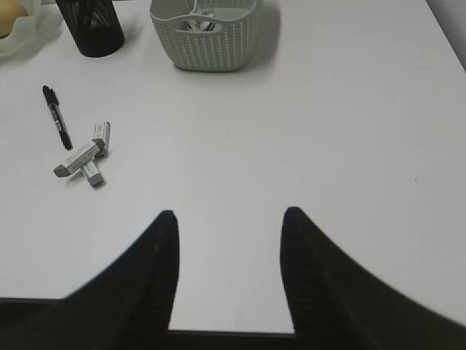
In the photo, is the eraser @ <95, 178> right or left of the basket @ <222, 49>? Left
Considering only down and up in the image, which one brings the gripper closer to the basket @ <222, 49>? Up
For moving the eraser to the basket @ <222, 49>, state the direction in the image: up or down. Up
